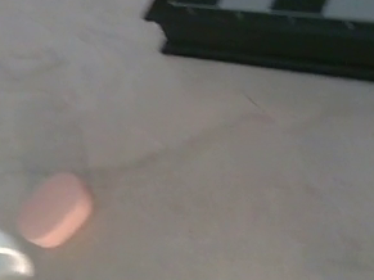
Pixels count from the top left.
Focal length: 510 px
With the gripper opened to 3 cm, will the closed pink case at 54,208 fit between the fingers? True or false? false
